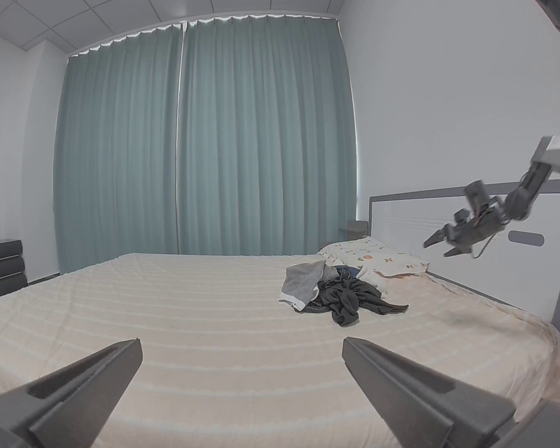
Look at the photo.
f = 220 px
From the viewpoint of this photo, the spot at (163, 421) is 0.25 metres away.
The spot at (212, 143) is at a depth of 1.92 metres.
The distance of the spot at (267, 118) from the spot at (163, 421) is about 2.16 metres.
